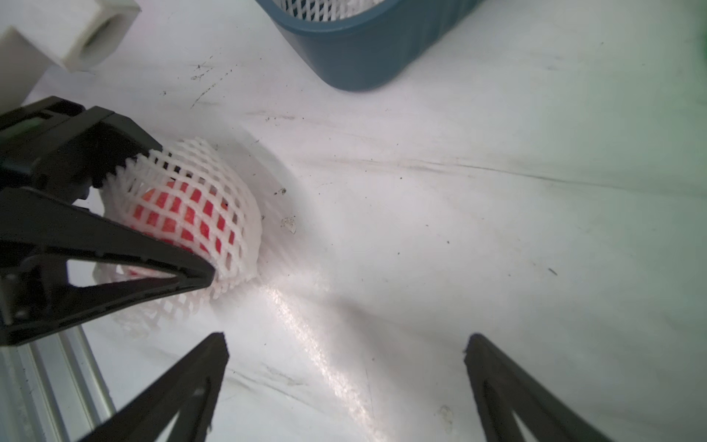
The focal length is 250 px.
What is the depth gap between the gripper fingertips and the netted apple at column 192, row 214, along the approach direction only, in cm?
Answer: About 5.0 cm, forward only.
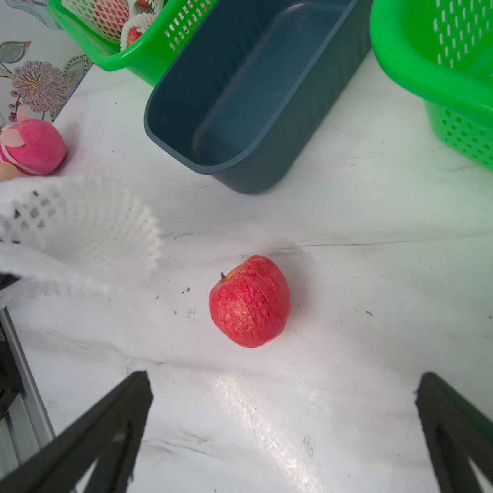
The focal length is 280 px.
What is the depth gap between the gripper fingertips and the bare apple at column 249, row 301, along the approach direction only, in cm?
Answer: About 8.0 cm, forward only.
